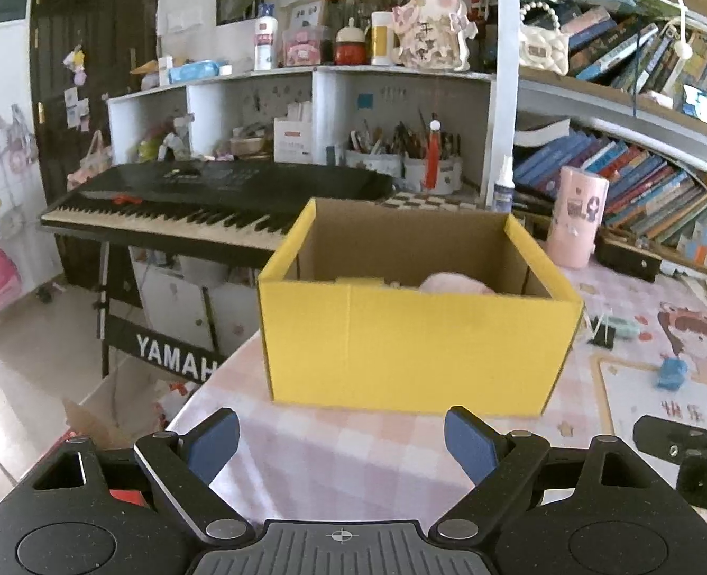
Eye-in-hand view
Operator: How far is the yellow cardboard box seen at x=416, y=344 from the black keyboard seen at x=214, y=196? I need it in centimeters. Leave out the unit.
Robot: 63.5
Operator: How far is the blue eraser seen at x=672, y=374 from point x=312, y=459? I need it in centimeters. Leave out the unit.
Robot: 39.8
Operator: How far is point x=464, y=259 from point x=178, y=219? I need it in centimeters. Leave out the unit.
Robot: 54.8
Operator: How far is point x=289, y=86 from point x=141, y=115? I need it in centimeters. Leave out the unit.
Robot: 55.7
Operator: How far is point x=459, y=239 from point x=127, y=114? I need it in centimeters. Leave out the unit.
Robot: 122.6
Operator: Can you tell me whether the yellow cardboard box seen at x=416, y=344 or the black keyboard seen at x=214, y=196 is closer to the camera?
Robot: yellow cardboard box
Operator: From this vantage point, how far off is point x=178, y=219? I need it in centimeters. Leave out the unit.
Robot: 71.6
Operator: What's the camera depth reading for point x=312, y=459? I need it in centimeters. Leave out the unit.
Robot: 29.7
